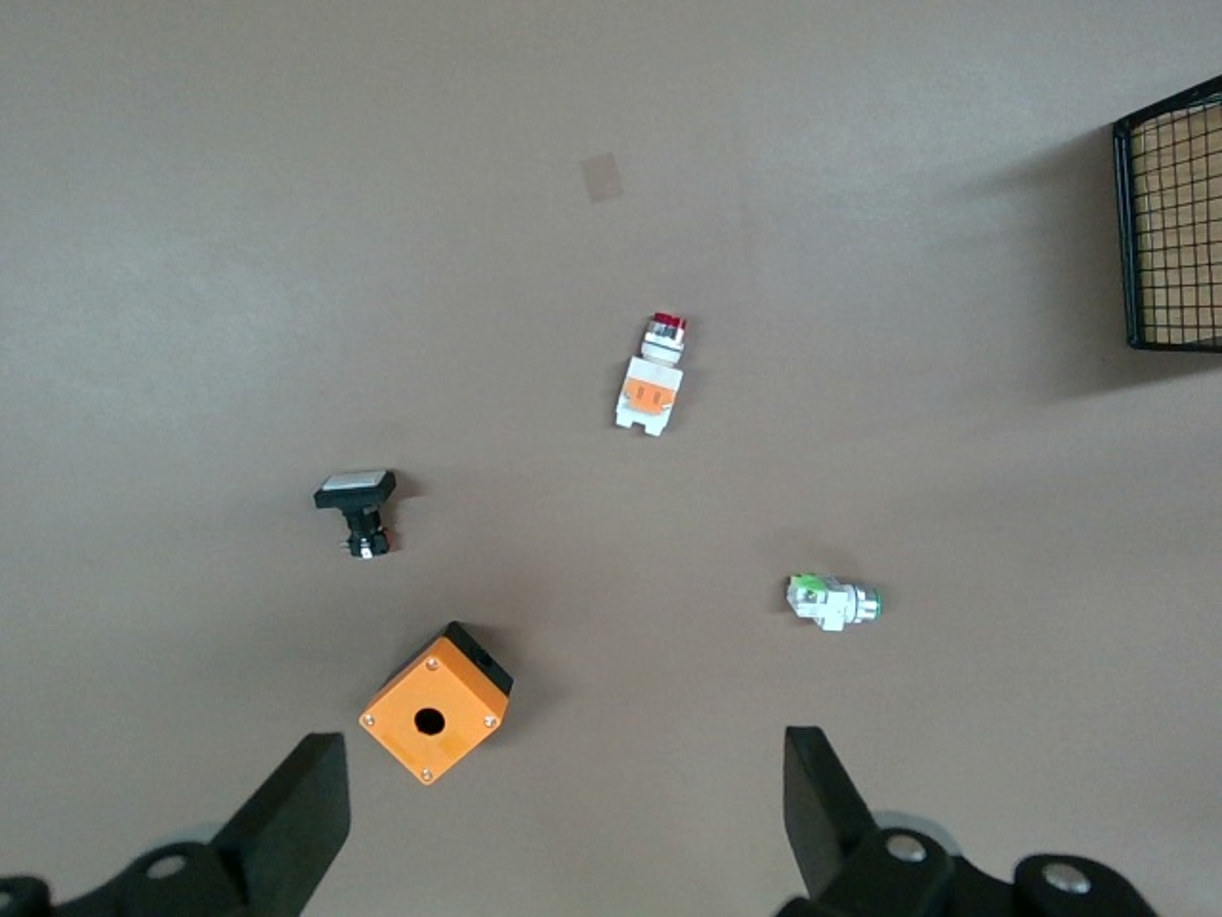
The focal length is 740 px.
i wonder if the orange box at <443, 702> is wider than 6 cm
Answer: yes
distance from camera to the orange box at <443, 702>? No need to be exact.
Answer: 51 cm
